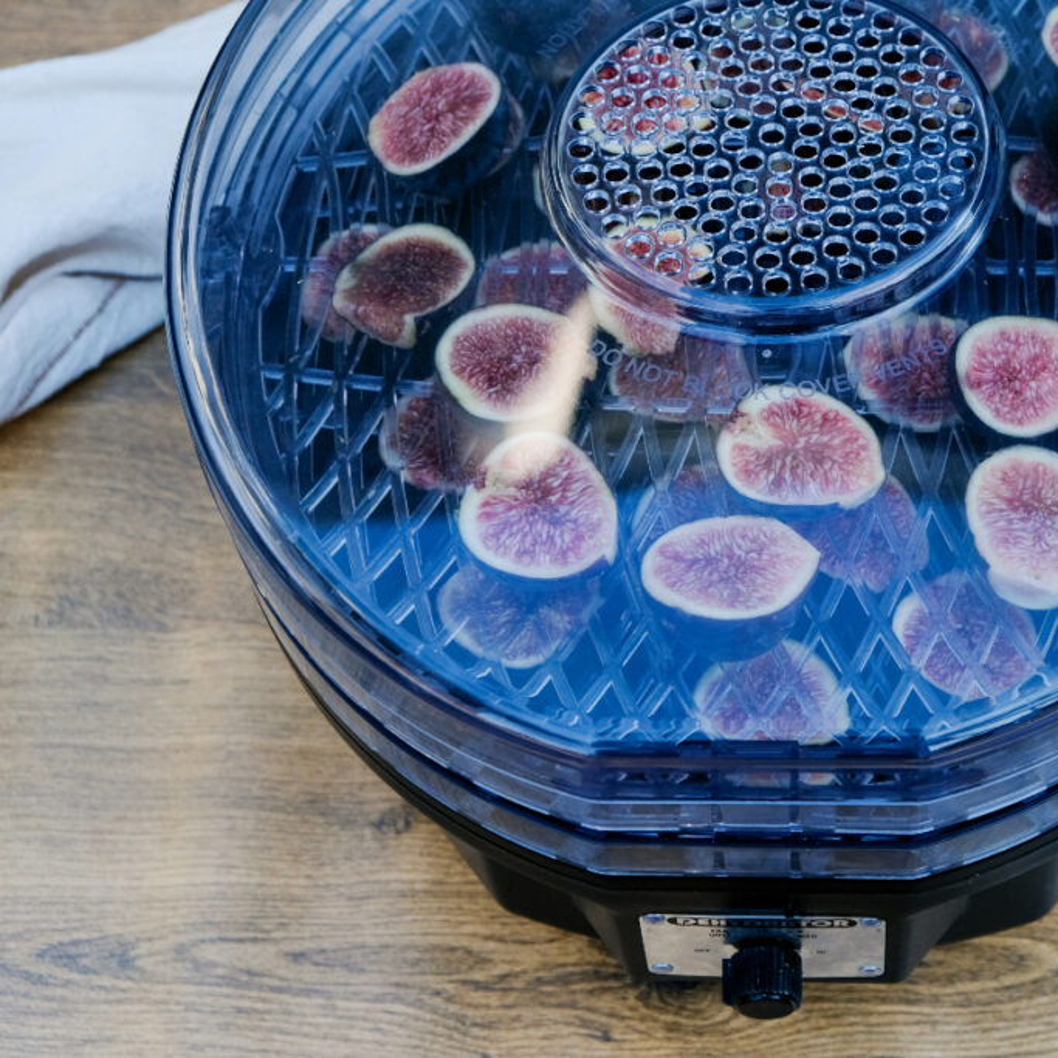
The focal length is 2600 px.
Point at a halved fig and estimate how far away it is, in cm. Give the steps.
Position in the image: (728, 569)
Edge pixels: (640, 572), (818, 563)
Apparent size = √((818 − 640)² + (572 − 563)²) = 178 px
Actual size ≈ 5.0 cm
Depth = focal length × actual size / apparent size = 2600 × 5.0 / 178 = 73.0 cm
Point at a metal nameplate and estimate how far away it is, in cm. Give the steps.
Position in the image: (725, 931)
Edge pixels: (640, 934), (883, 944)
Apparent size = √((883 − 640)² + (944 − 934)²) = 243 px
Actual size ≈ 7.1 cm
Depth = focal length × actual size / apparent size = 2600 × 7.1 / 243 = 76.0 cm
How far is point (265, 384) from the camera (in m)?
0.749
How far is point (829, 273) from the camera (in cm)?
74.0
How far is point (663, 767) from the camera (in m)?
0.696
